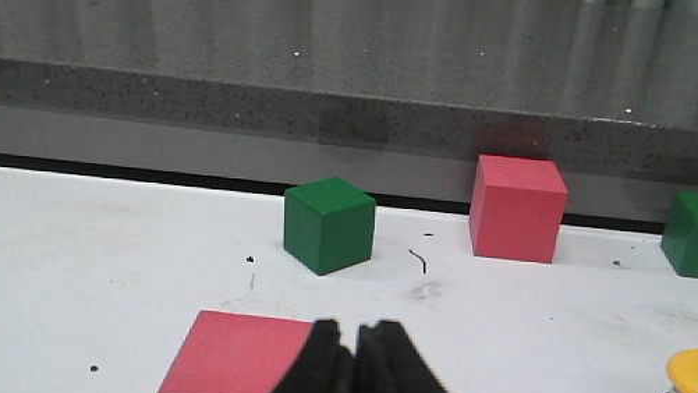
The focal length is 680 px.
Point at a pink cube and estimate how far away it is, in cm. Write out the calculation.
Location: (520, 195)
Edge pixels: (512, 258), (523, 159)
Size in the image = sqrt((523 - 512)^2 + (258 - 159)^2) = 100 px
Physical size ≈ 7.8 cm
Depth = focal length * physical size / size in the image = 680 * 7.8 / 100 = 53.0 cm
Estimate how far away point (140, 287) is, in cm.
44.7
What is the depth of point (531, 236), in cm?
50.8
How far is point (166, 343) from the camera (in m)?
0.399
